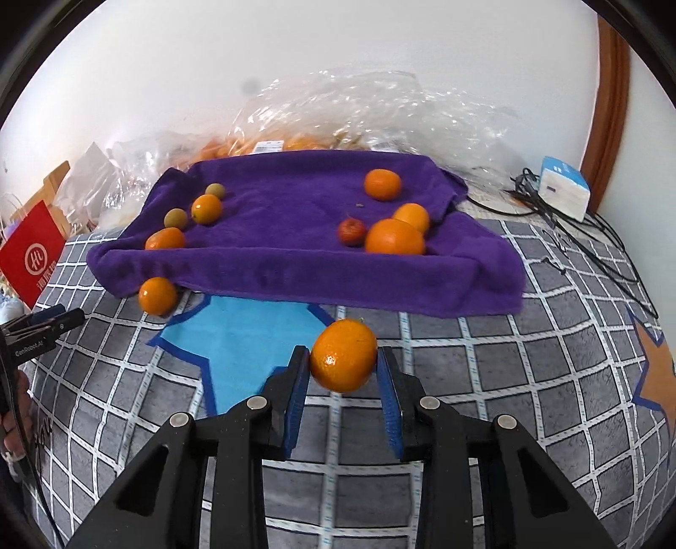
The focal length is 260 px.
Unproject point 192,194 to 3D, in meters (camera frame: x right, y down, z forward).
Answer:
(-0.202, -0.125, 0.290)

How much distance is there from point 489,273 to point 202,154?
0.424 meters

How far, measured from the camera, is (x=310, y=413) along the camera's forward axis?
0.426 feet

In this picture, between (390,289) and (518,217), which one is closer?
(390,289)

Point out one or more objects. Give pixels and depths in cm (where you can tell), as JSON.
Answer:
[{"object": "orange", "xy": [343, 356], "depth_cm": 10.4}, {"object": "purple towel", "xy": [295, 249]}]

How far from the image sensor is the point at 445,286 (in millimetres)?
160

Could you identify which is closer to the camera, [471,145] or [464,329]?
[464,329]

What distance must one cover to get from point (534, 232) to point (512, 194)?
116 millimetres

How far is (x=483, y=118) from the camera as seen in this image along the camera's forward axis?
0.285 m

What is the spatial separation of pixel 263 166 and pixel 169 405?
0.296 meters

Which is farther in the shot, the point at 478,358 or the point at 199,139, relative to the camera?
the point at 199,139

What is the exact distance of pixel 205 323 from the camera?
0.559 feet

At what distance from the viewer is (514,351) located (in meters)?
0.147

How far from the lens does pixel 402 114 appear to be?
318mm

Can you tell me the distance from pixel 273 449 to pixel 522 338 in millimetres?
175

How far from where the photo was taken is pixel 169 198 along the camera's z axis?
256 mm

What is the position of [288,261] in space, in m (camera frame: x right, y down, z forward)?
(-0.035, -0.017, 0.164)

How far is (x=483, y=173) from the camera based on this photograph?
1.058 ft
